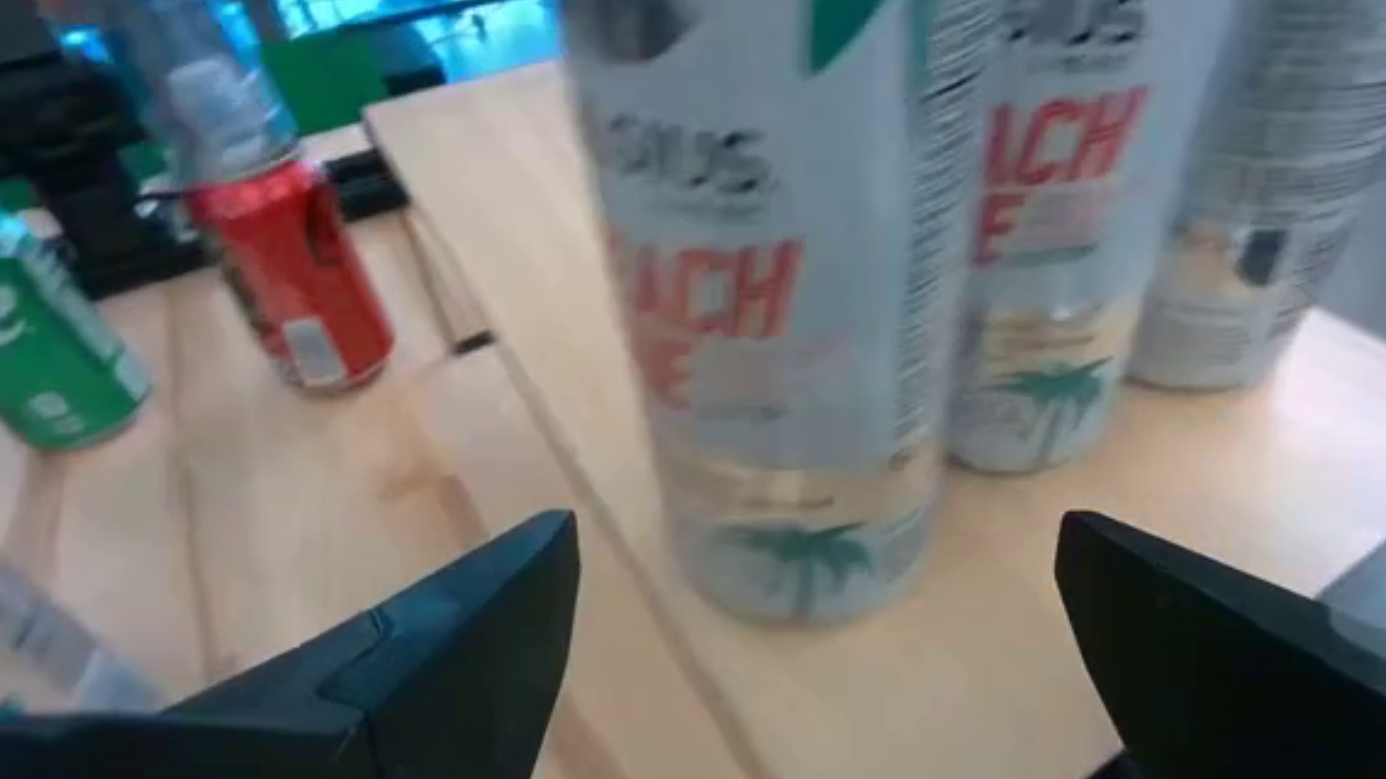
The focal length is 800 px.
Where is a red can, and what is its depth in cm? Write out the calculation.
Position in the image: (266, 215)
Endpoints: (251, 178), (353, 383)
Apparent size = sqrt((353 - 251)^2 + (383 - 178)^2) = 229 px
Real size: about 11.6 cm
Distance = focal length * real size / apparent size = 800 * 11.6 / 229 = 40.5 cm
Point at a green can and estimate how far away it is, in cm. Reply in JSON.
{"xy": [66, 376], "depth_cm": 39.5}
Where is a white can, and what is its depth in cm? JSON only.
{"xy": [1338, 47], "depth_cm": 13.7}
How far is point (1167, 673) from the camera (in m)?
0.08
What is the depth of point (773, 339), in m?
0.10
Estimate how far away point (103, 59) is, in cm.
48.1
